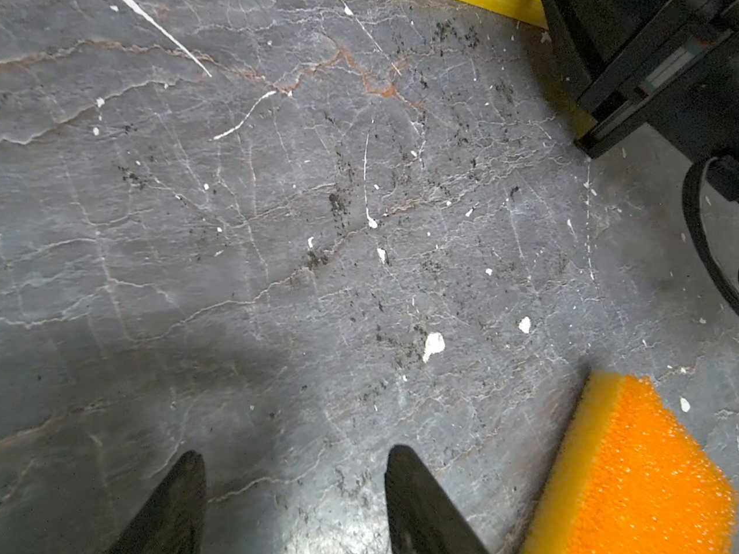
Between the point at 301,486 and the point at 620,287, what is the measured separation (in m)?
0.19

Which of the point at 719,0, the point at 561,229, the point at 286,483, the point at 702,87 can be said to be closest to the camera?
the point at 286,483

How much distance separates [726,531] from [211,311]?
221mm

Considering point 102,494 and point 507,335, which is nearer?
point 102,494

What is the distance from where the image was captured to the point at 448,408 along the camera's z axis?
0.521ft

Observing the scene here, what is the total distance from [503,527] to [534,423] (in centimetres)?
4.0

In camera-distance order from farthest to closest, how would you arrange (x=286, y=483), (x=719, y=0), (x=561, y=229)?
(x=561, y=229) > (x=719, y=0) > (x=286, y=483)

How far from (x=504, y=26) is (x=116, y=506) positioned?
27.1 centimetres

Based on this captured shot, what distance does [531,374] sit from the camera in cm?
18.5

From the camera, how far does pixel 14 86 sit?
97 millimetres

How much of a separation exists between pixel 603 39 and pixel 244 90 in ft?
0.52

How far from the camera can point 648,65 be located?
6.93 inches

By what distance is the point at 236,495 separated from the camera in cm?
11.2

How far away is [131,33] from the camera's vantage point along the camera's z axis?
11.8 cm

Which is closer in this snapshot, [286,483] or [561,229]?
[286,483]

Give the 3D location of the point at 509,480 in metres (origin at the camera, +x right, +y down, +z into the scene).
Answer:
(0.051, 0.073, 0.167)

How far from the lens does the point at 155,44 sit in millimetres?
122

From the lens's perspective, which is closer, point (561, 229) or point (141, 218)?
point (141, 218)

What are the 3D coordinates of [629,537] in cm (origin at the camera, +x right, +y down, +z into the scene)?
(9.0, 8.6, 16.4)

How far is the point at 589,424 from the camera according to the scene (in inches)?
7.20

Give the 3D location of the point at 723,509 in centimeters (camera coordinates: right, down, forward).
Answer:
(14.0, 8.8, 19.4)

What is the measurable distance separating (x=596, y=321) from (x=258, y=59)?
19.5cm

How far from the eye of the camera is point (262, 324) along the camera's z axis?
4.94 inches
